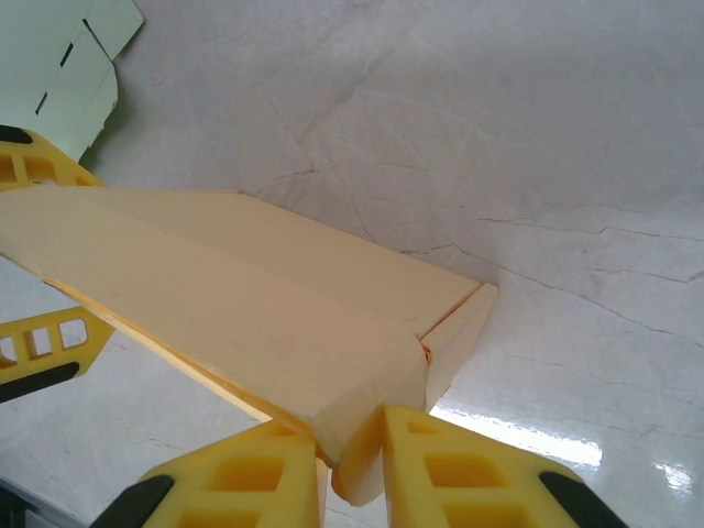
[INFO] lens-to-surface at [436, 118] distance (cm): 19.7
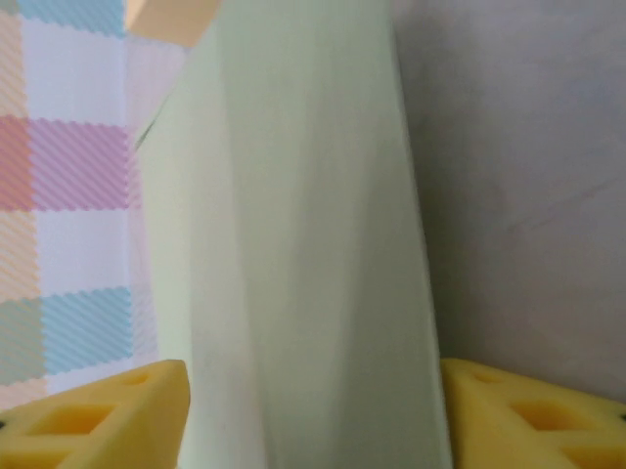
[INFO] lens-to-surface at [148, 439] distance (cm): 7.6
